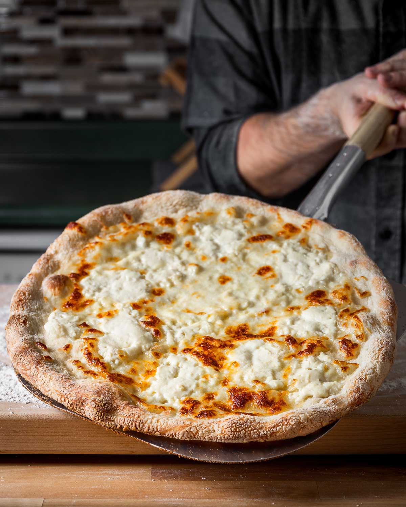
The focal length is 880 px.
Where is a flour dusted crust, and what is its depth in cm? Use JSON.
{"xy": [204, 348], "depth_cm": 91.3}
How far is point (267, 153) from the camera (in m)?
1.42
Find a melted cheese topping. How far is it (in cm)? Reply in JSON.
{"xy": [209, 315], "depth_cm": 96.2}
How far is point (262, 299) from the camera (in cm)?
98.6
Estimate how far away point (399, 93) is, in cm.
116.6
